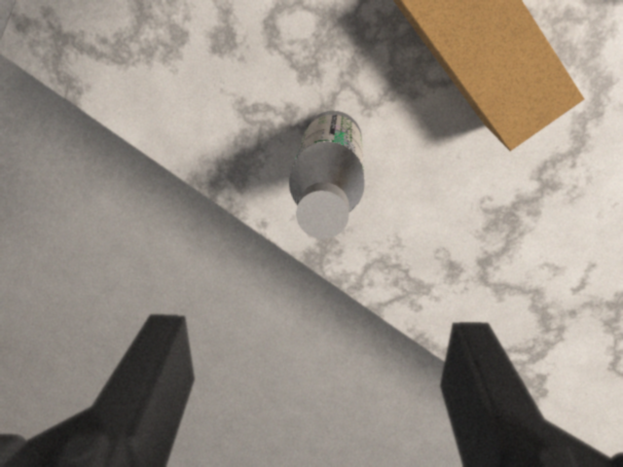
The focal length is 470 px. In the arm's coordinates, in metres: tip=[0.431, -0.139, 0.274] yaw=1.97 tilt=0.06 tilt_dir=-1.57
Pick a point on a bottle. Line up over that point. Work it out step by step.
Bottle: at (328, 174)
Spot straight below the gripper: (343, 97)
Gap right in the picture ≈ -0.005 m
Gap up in the picture ≈ -0.020 m
Picture right, in the arm's axes = (cos(yaw), sin(yaw)) = (cos(1.97), sin(1.97)) = (-0.389, 0.921)
Picture up, in the arm's axes = (-sin(yaw), cos(yaw)) = (-0.921, -0.389)
Move = gap right × picture right + gap up × picture up = -0.005 × (-0.389, 0.921) + (-0.020) × (-0.921, -0.389) = (0.020, 0.003) m
Goal = tip + move = (0.431, -0.139) + (0.020, 0.003) = (0.451, -0.136) m
Length of the move = √(0.020² + 0.003²) = 0.02022 m
Lined up to begin with (within 0.02 m)? 0.02022 ≥ 0.02, so no
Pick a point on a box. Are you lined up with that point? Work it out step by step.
Box: at (496, 62)
Spot straight below the gripper: (343, 97)
Gap right in the picture ≈ 0.098 m
Gap up in the picture ≈ 0.038 m
Picture right, in the arm's axes = (cos(yaw), sin(yaw)) = (cos(1.97), sin(1.97)) = (-0.389, 0.921)
Picture up, in the arm's axes = (-sin(yaw), cos(yaw)) = (-0.921, -0.389)
Move = gap right × picture right + gap up × picture up = 0.098 × (-0.389, 0.921) + 0.038 × (-0.921, -0.389) = (-0.073, 0.075) m
Goal = tip + move = (0.431, -0.139) + (-0.073, 0.075) = (0.358, -0.064) m
Length of the move = √((-0.073)² + 0.075²) = 0.105 m
Lined up (within 0.02 m)? 0.105 ≥ 0.02, so no
